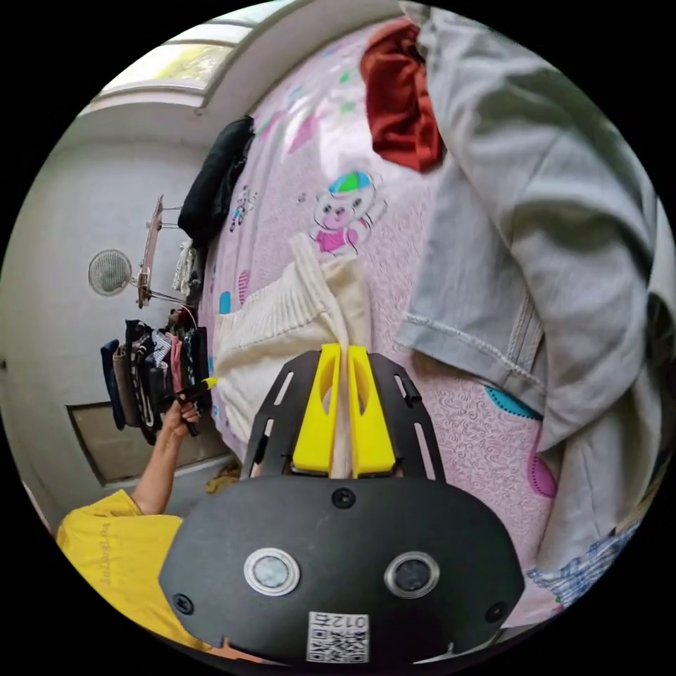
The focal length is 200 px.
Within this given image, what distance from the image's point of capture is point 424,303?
13.4 cm

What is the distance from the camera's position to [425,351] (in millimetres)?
135

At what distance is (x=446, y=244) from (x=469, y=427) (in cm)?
14.3

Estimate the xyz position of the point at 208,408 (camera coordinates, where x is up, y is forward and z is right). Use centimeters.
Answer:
(-29.2, 75.3, -59.4)

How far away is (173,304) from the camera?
108.9 cm

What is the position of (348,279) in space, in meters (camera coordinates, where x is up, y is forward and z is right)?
(0.060, 0.181, 0.009)

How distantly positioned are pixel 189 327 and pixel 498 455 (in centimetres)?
129.3

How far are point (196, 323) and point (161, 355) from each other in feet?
1.381

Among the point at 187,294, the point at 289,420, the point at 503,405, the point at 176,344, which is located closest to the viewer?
the point at 289,420

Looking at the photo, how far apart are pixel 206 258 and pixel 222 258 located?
1.275 ft

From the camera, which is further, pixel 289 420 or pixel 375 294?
pixel 375 294

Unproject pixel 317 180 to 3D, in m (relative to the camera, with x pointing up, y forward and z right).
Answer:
(0.249, 0.241, -0.032)

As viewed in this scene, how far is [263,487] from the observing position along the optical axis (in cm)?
4.4

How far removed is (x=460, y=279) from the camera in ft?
0.402

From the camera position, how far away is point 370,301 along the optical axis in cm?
19.0

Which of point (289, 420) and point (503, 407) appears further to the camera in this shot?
point (503, 407)

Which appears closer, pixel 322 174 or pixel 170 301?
pixel 322 174

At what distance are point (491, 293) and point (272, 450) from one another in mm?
156

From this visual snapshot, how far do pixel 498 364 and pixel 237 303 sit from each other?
508 mm

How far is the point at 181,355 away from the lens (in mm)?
660

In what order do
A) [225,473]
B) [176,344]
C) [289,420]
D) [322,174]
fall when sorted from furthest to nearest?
1. [225,473]
2. [176,344]
3. [322,174]
4. [289,420]

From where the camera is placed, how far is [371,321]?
19.1 centimetres

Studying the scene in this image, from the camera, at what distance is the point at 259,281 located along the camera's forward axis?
346 millimetres
